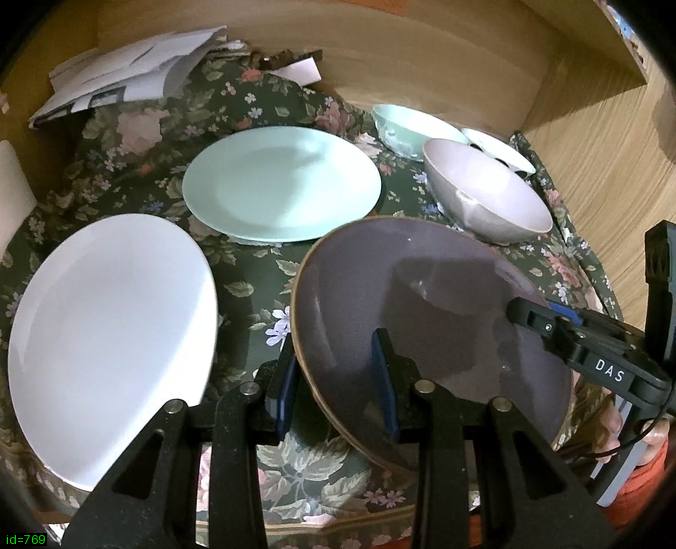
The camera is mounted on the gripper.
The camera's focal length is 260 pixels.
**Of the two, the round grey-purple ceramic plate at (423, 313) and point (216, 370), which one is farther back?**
round grey-purple ceramic plate at (423, 313)

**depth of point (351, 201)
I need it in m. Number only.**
0.221

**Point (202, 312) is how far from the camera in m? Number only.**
0.125

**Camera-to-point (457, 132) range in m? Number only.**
0.329

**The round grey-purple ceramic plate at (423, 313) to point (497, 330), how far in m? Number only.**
0.063

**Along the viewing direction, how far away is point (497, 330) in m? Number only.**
0.157

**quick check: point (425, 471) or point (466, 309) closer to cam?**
point (425, 471)

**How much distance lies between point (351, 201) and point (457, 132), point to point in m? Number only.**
0.257

